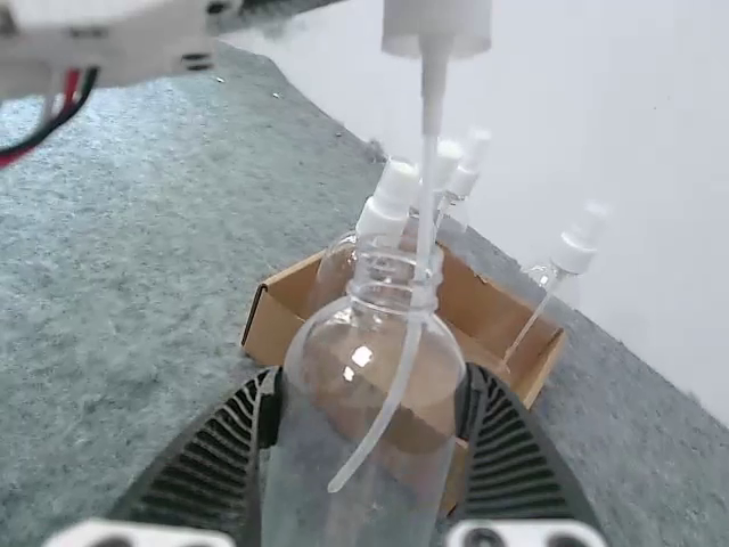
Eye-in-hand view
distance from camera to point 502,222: 21 in
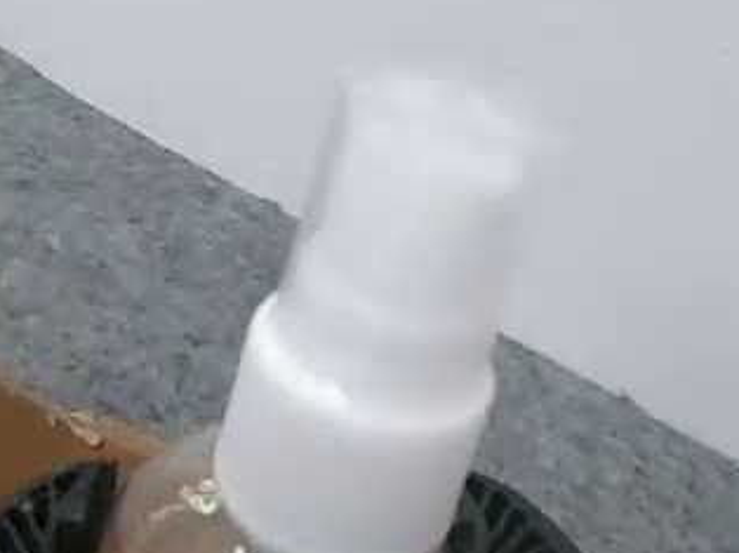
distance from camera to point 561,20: 12 in
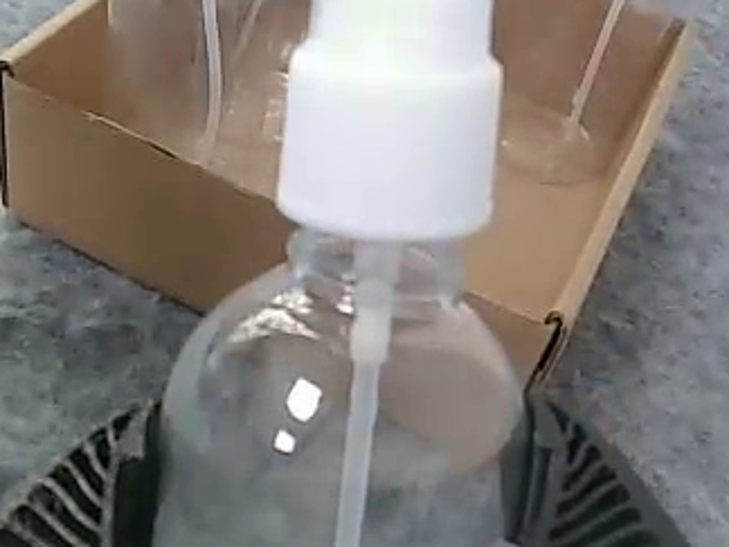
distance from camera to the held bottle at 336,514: 4 in
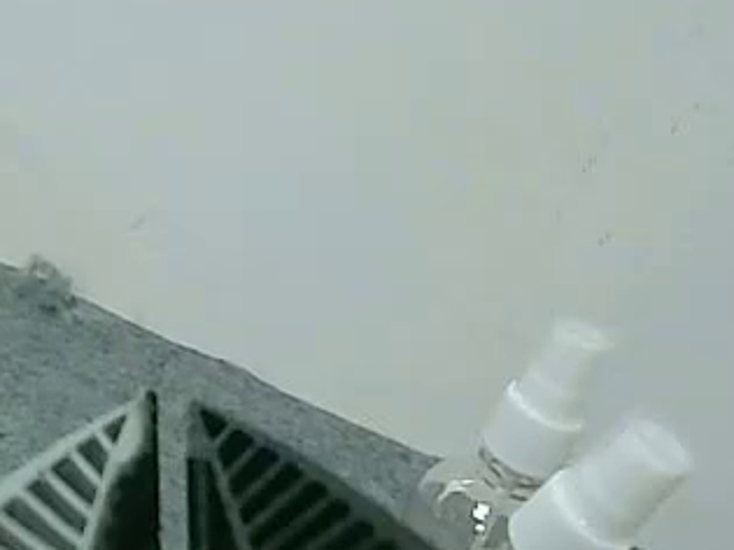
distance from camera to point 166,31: 18 in
